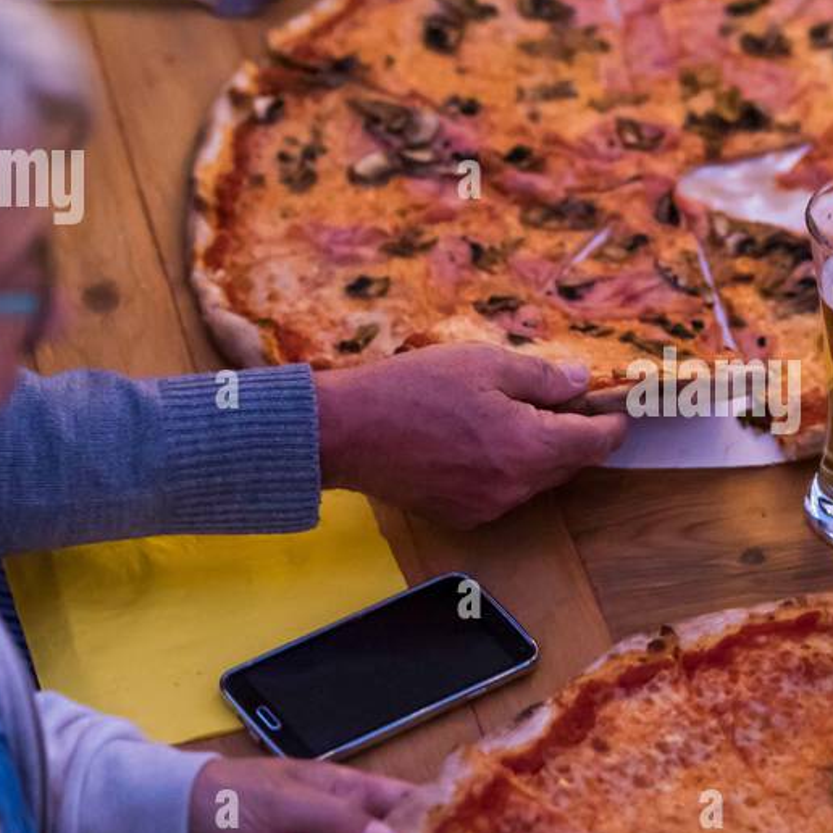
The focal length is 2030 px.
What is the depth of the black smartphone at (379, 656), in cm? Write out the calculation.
Edges: (247, 732), (510, 613)
Real span across the line of sight ≈ 29.7 cm
Span in pixels = √((510 - 247)² + (732 - 613)²) = 289 px
Distance from the camera = focal length × real span / span in pixels = 2030 × 29.7 / 289 = 208.6 cm
